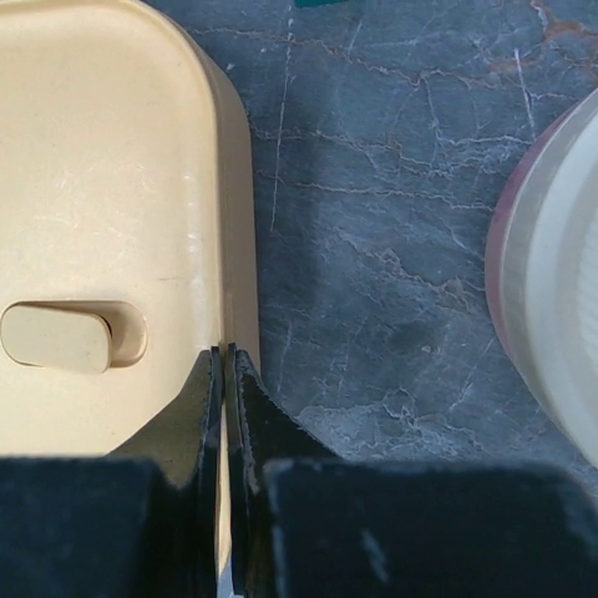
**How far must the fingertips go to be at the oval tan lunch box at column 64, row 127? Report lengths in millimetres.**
79mm

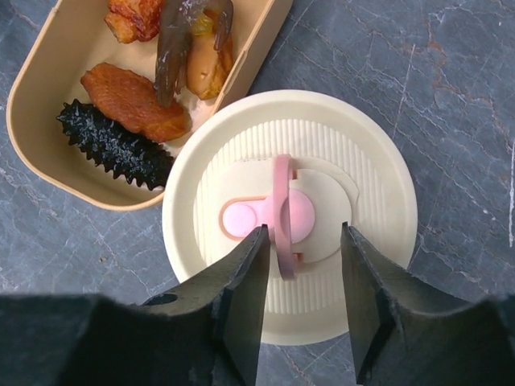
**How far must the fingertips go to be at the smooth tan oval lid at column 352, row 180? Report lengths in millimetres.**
34mm

